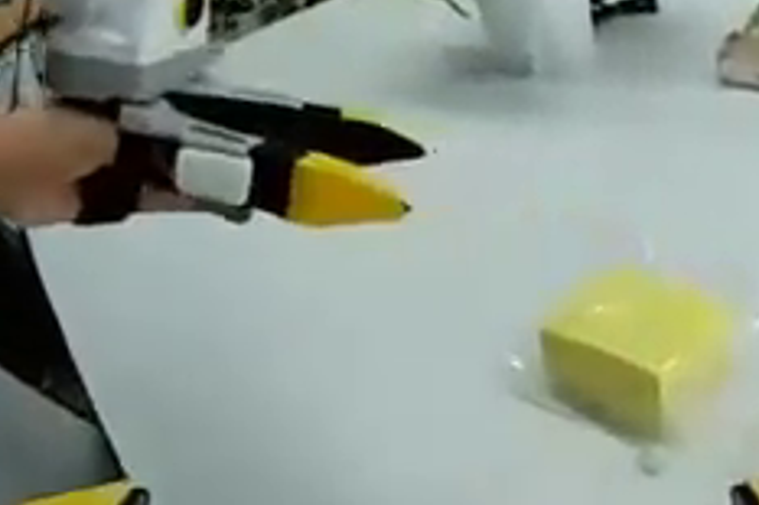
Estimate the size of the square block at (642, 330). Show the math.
Real size ~ 9.0 cm
Edges: (597, 423), (669, 277)
Size in the image = sqrt((669 - 597)**2 + (423 - 277)**2) = 163 px
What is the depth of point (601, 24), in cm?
98.9
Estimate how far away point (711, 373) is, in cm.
33.4
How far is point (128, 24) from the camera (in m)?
0.281
